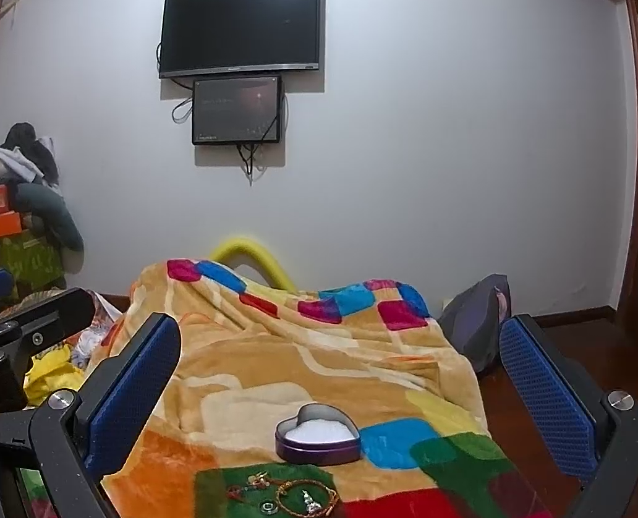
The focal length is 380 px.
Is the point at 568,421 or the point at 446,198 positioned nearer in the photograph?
the point at 568,421

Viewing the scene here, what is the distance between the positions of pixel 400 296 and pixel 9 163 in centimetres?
184.4

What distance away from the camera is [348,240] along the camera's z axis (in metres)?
1.713

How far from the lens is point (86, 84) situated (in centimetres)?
152.8

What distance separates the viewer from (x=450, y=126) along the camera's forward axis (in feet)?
5.112

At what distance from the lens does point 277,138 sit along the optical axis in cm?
153.3

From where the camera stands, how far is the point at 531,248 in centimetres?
171.4

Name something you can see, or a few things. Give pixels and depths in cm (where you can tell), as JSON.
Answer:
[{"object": "patchwork blanket", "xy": [287, 359], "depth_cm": 62.3}, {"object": "cluttered green stand", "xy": [8, 248], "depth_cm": 130.7}, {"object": "reddish bracelet", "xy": [306, 495]}, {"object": "purple heart-shaped box", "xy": [318, 434], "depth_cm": 44.6}]

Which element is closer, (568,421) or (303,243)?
(568,421)

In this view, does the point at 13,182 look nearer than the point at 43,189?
Yes

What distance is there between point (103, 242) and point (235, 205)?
2.491 feet

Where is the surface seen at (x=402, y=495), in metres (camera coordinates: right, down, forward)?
(0.083, 0.253, 0.341)

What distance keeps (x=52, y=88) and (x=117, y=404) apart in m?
2.209

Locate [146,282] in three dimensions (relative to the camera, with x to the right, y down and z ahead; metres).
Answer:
(-0.460, 0.071, 0.948)

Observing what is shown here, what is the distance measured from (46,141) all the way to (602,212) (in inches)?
119.02

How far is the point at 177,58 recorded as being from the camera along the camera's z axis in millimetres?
1426

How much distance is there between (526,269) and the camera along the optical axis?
1.746 meters

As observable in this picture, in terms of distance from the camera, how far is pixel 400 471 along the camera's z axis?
38.5cm
